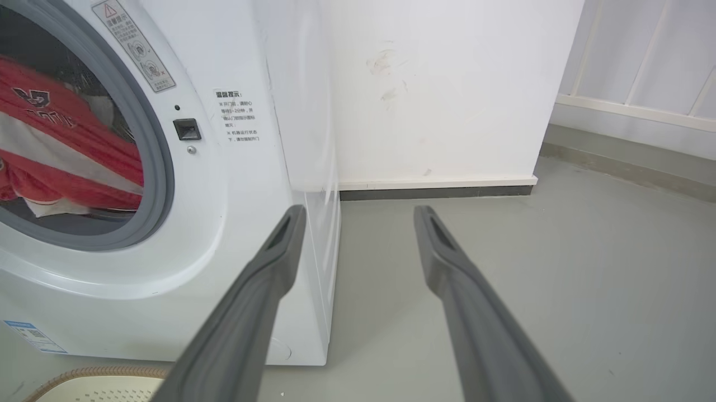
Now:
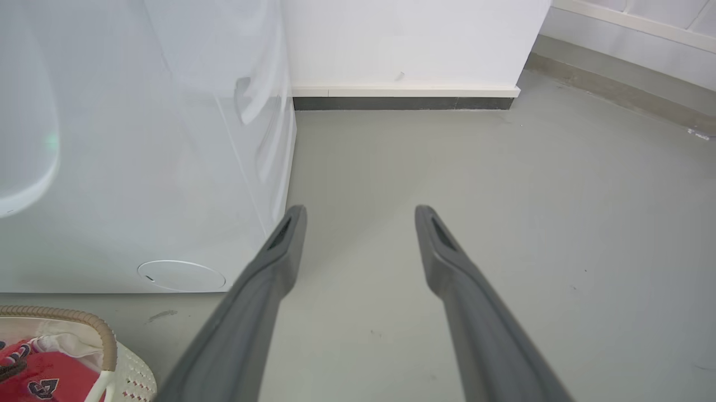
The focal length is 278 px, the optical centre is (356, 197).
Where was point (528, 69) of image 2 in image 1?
[544, 156]
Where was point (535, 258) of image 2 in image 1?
[568, 338]
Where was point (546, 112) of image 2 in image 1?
[566, 196]
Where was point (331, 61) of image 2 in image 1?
[371, 163]
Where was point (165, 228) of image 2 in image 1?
hidden
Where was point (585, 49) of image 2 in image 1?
[598, 136]
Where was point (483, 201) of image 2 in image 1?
[513, 282]
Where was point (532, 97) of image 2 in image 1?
[551, 183]
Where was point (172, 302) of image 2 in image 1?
hidden
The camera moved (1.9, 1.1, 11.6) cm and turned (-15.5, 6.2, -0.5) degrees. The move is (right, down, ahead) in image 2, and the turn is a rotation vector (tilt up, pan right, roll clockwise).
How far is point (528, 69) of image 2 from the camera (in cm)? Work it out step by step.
In image 1: (544, 156)
Lens distortion: small
Corrected for the turn = (544, 156) rotated by (15.5, -6.2, 0.5) degrees = (516, 81)
Disparity in x = 516 − 528 = -12 px
Pixels from centre = 516 − 356 = 160 px
Depth = (focal length × move right − pixels from centre × move ahead) / disparity = (278 × 1.9 − 160 × 11.6) / (-12) = (528.2 − 1856) / (-12) = -1327.8 / (-12) = 110.6 cm
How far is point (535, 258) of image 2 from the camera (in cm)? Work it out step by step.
In image 1: (568, 338)
Lens distortion: too large to triangulate
Depth by eye ≈ 52.9 cm
